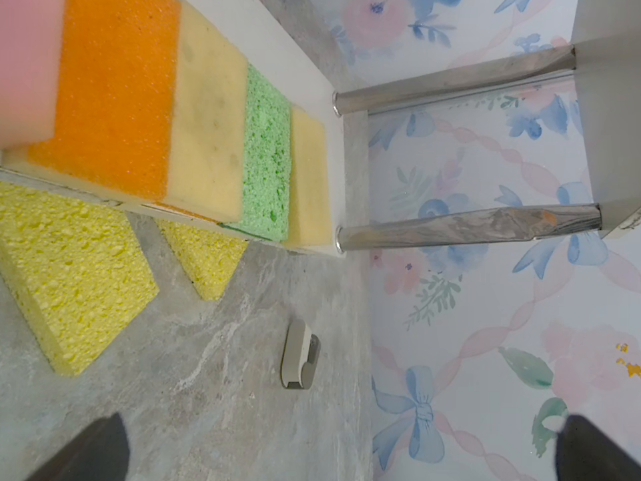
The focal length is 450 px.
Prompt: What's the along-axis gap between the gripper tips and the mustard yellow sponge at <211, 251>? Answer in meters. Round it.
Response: 0.25

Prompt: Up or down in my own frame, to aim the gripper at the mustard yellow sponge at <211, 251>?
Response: down

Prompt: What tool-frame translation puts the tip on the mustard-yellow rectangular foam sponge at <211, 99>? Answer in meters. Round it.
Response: 0.08 left, 0.00 up, 0.21 forward

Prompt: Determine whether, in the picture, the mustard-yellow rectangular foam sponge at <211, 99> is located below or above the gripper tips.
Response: above

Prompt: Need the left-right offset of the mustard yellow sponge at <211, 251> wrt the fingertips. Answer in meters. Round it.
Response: 0.11 left

